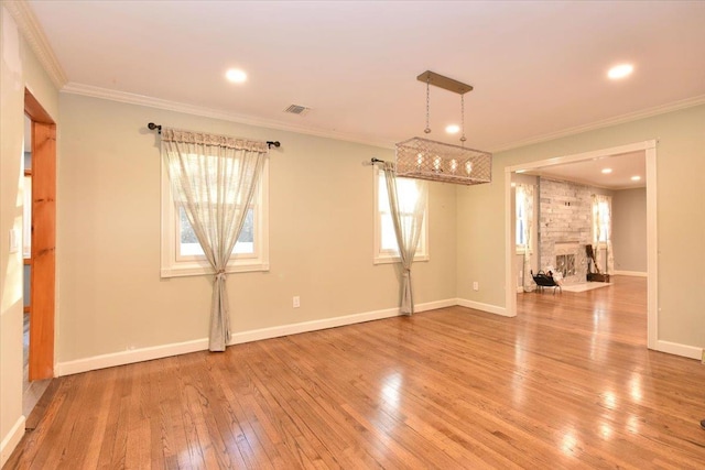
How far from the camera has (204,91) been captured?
3230mm

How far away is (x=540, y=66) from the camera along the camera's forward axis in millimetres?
2740

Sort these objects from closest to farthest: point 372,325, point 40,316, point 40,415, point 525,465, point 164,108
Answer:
point 525,465 < point 40,415 < point 40,316 < point 164,108 < point 372,325

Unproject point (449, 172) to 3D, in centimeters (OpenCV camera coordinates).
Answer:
(93, -60, 323)

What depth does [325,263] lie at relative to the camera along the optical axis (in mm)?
4520

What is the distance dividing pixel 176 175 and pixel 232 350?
196 cm

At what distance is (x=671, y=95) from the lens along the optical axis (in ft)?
10.8

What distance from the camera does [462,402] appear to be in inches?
101

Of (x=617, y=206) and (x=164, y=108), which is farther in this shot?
(x=617, y=206)

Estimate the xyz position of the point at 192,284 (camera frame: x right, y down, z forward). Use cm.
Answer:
(-172, 53, 362)

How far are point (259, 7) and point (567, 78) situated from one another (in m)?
2.61

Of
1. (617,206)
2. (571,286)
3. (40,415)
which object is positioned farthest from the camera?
(617,206)

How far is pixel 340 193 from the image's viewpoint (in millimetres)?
4641

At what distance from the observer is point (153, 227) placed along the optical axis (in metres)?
3.44

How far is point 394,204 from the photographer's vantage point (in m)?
5.05

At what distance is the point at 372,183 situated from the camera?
195 inches

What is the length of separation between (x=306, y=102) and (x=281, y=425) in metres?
2.92

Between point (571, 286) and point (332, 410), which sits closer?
point (332, 410)

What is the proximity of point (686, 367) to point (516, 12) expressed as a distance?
11.9 feet

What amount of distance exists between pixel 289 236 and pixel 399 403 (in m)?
2.40

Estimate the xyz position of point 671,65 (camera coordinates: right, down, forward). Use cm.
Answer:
(257, -137, 272)

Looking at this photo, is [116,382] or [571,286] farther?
[571,286]

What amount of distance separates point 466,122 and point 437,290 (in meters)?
2.79
